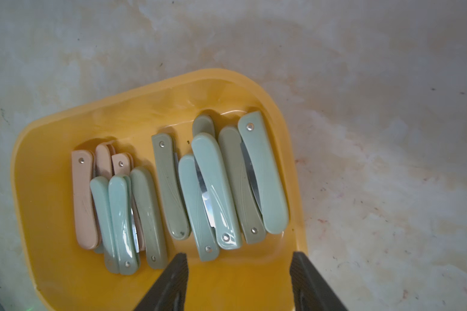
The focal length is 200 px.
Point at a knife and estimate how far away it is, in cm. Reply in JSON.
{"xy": [258, 151], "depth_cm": 16.5}
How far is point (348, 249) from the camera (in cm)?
16.8
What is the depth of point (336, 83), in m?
0.162
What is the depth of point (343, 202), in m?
0.167
